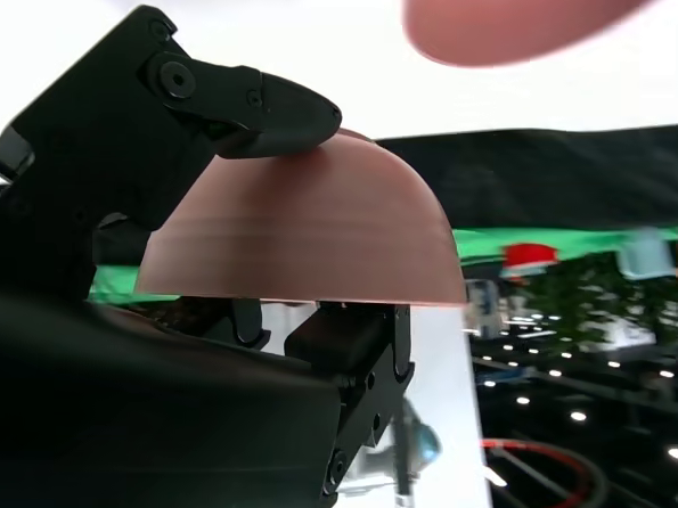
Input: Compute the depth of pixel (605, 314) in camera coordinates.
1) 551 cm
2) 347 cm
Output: 2)
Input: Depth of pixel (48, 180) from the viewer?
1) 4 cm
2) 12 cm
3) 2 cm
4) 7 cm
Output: 4)
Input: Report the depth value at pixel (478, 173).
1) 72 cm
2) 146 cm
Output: 1)
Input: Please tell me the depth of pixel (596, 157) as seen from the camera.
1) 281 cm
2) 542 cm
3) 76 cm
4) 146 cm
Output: 3)
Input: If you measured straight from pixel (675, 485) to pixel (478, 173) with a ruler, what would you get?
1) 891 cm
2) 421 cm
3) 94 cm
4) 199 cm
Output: 2)
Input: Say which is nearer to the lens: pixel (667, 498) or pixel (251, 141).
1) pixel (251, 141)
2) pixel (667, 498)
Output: 1)
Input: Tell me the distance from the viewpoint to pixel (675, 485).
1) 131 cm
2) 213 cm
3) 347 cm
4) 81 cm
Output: 3)
